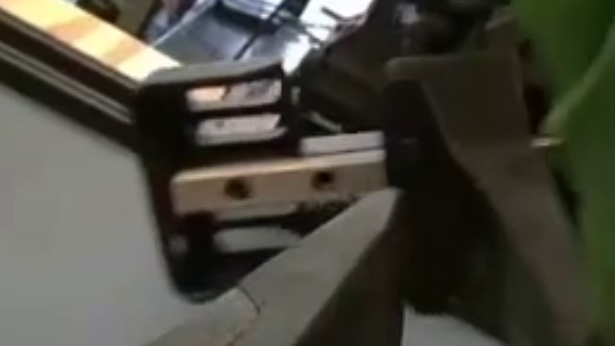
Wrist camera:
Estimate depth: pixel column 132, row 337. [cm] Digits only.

47

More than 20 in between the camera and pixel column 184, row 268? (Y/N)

N

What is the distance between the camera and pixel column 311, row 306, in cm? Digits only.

7

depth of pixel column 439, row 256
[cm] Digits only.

17

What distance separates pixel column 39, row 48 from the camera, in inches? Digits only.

26

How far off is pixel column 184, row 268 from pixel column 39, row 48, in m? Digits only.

0.51

